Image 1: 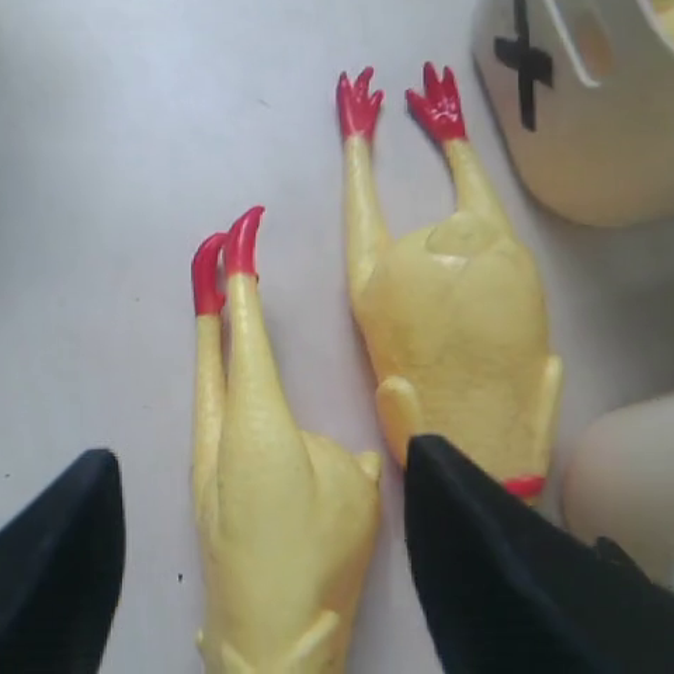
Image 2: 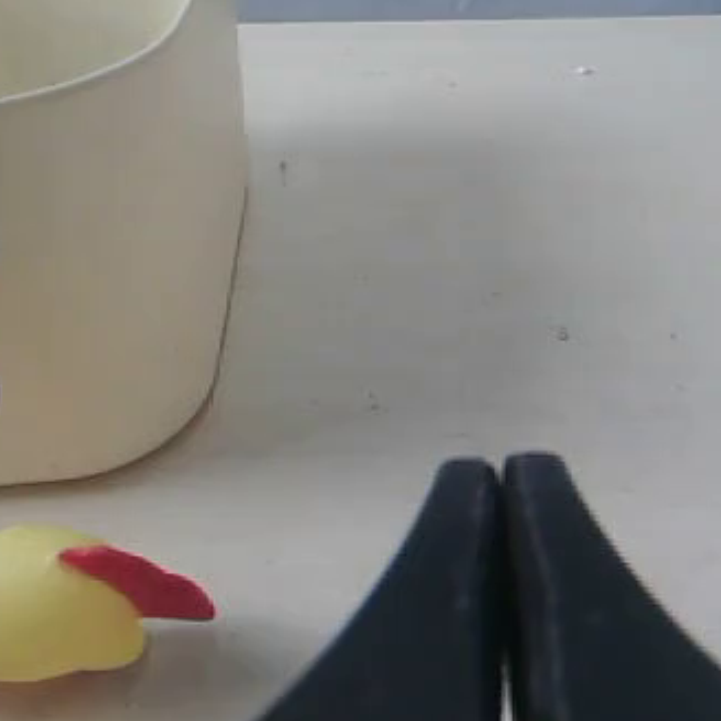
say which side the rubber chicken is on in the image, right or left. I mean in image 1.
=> Right.
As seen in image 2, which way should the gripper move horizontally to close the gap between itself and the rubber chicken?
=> Left.
